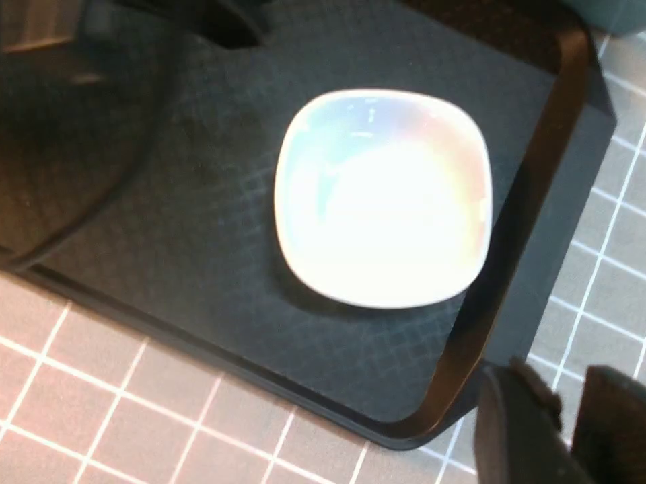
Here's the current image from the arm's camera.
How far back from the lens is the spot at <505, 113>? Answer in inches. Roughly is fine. Approx. 16 in.
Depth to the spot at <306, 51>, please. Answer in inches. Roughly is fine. Approx. 16 in.
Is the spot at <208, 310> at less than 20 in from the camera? Yes.
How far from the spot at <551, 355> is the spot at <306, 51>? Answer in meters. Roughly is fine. Approx. 0.25 m.
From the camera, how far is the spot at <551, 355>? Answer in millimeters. Approx. 393 mm.
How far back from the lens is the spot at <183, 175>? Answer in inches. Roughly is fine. Approx. 15 in.
